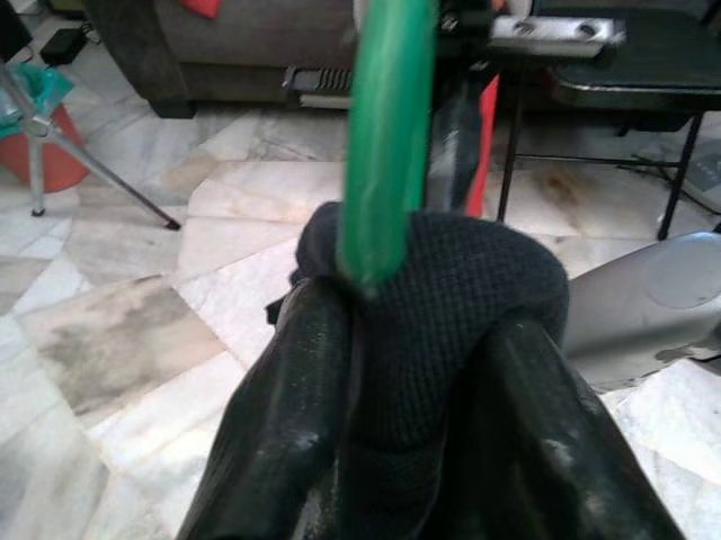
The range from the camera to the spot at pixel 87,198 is 1253 millimetres.
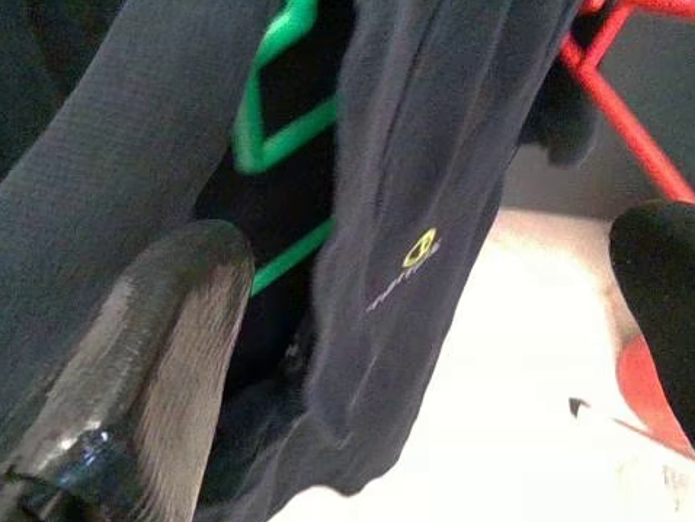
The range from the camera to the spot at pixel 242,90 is 100 millimetres.
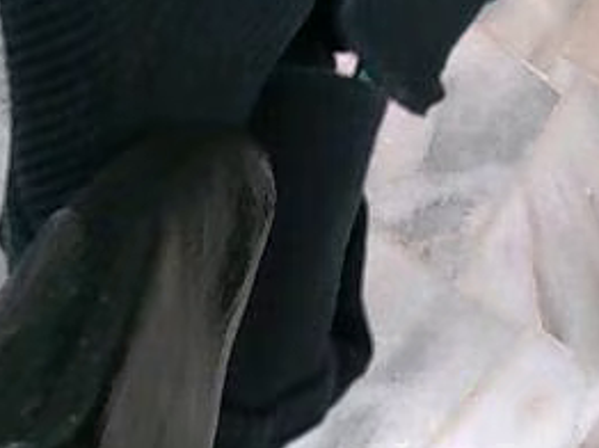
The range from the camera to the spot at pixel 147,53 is 94 millimetres.
